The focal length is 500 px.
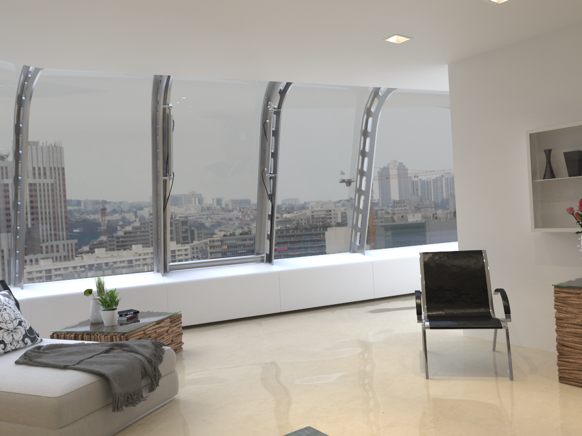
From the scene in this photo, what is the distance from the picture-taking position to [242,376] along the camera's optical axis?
14.6 feet

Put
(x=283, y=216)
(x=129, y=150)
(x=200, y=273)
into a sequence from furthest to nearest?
1. (x=283, y=216)
2. (x=200, y=273)
3. (x=129, y=150)

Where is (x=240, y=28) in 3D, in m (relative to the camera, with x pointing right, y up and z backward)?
(-0.40, 1.50, -3.98)

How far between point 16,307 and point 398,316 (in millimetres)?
4372

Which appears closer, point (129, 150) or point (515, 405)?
point (515, 405)

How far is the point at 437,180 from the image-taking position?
8.41m

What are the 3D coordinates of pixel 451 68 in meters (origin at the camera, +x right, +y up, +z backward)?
(1.70, 1.58, -5.33)

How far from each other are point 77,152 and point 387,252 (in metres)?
4.73

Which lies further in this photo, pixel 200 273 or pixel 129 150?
pixel 200 273

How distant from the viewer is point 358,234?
26.1ft

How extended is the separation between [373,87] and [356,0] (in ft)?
12.0

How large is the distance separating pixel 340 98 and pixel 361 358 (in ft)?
12.6

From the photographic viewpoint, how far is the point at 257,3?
3.54 m

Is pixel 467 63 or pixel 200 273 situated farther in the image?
pixel 200 273

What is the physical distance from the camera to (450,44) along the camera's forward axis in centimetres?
470

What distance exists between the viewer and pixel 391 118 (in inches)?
303

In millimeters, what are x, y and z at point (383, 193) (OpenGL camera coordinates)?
(1481, 394, -8035)

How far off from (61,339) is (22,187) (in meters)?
2.20

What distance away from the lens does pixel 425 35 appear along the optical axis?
441 centimetres

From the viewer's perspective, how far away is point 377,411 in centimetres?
351

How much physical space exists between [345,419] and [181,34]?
3.17 metres

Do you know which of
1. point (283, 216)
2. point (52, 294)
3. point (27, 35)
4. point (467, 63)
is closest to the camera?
point (27, 35)

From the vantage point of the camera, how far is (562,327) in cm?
381
